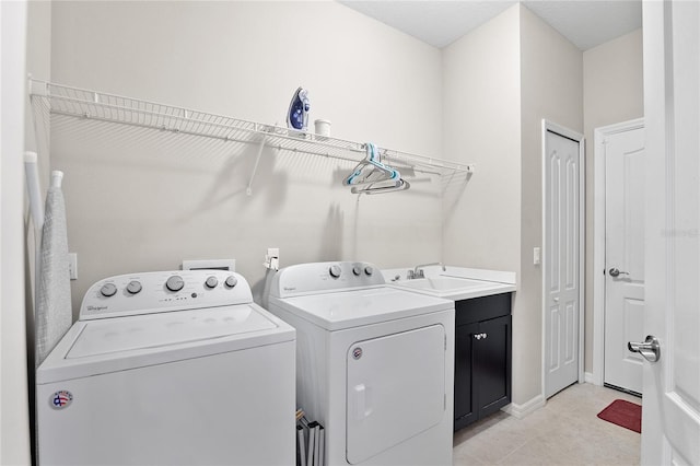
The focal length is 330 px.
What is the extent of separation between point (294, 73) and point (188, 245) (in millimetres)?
1221

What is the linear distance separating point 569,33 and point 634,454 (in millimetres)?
3038

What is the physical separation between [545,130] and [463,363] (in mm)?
1836

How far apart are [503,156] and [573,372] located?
1.95 metres

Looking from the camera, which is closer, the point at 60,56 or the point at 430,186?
the point at 60,56

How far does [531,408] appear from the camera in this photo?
239 centimetres

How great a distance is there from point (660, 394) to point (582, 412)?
204cm

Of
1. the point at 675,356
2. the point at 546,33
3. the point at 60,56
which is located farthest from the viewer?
the point at 546,33

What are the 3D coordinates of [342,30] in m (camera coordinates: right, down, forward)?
(-0.05, -1.41, 2.31)

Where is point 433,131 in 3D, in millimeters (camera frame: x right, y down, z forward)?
(715, -865, 2848)

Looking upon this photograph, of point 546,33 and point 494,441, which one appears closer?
point 494,441

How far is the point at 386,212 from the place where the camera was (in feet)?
8.23

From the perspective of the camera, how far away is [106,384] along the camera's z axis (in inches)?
35.4

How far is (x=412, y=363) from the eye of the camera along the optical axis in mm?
1517

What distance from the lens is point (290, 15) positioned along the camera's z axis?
206 centimetres

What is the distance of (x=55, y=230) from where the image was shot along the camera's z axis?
105cm

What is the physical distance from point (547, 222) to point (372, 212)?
4.45ft

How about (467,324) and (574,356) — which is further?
(574,356)

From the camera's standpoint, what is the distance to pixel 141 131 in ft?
5.33

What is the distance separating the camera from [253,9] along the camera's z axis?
193cm

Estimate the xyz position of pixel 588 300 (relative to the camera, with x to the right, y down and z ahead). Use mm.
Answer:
(2094, 589, 2920)

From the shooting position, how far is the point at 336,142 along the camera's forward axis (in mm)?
2211

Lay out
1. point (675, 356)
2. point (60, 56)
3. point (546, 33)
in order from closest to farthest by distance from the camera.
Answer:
point (675, 356) < point (60, 56) < point (546, 33)
